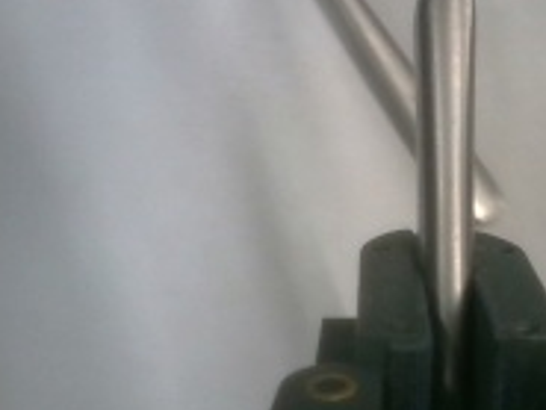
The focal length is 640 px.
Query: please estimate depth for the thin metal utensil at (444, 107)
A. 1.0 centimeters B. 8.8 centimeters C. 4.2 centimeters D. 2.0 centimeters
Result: B
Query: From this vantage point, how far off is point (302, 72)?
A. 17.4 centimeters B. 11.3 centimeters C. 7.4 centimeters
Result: A
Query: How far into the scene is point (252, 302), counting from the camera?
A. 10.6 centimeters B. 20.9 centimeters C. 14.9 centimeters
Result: C
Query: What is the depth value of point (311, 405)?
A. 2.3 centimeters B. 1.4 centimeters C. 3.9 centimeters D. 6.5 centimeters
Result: D
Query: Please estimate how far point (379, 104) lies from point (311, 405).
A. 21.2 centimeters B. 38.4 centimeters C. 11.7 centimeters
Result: C
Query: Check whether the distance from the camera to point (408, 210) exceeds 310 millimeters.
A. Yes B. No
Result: B
